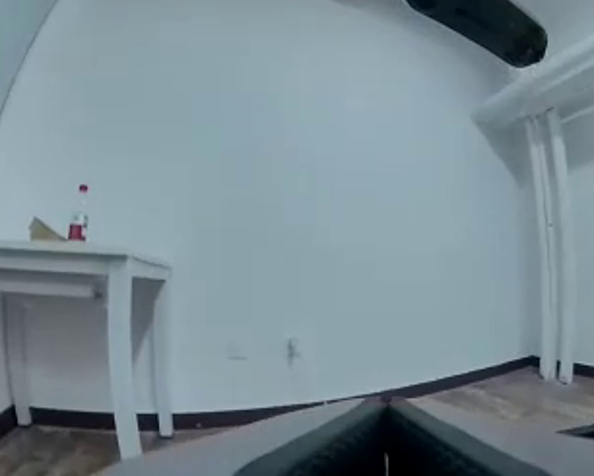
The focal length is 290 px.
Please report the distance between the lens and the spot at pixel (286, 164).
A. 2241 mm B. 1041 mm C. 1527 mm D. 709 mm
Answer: C. 1527 mm
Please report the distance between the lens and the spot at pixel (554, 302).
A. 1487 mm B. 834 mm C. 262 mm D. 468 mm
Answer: A. 1487 mm
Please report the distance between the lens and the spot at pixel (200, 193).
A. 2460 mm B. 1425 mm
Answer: B. 1425 mm
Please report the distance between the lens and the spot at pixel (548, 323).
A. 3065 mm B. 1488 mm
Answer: B. 1488 mm
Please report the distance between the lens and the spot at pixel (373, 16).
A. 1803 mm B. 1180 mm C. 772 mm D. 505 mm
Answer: A. 1803 mm
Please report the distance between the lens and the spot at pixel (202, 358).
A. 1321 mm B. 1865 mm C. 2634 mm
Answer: A. 1321 mm
